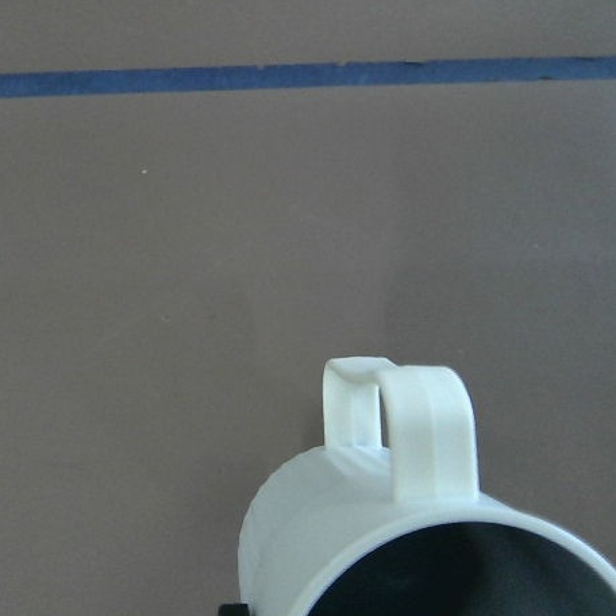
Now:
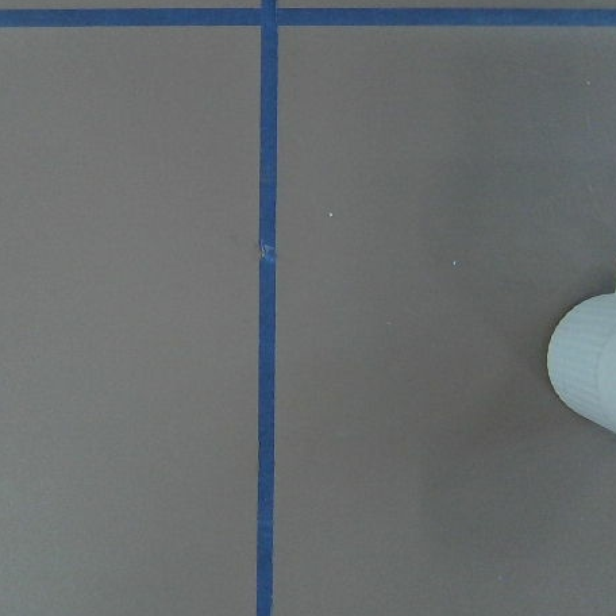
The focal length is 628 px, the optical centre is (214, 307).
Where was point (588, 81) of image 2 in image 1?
[144, 168]
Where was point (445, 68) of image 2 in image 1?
out of view
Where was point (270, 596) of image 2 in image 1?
out of view
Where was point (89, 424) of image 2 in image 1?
out of view
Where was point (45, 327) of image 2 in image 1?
out of view
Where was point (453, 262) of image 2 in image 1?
out of view
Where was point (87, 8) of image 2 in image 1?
out of view
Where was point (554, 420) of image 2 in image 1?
out of view
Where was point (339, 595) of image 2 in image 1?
out of view
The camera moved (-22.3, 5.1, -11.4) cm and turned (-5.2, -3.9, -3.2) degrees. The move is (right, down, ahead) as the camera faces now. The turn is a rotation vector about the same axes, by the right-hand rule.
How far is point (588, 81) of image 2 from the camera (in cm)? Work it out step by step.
In image 1: (144, 168)
Lens distortion: small
Without the rotation = (144, 168) rotated by (5.2, 3.9, 3.2) degrees = (195, 105)
Shift in x = 195 - 588 = -393 px
Pixels from centre = 195 - 214 = -19 px
Depth = (focal length * move right - pixels from centre * move ahead) / shift = (628 * (-22.3) - (-19) * (-11.4)) / (-393) = (-14004.4 - 216.6) / (-393) = -14221 / (-393) = 36.2 cm
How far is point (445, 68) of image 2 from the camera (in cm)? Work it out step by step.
In image 1: out of view, so can't triangulate
Estimated depth ≈ 36.2 cm
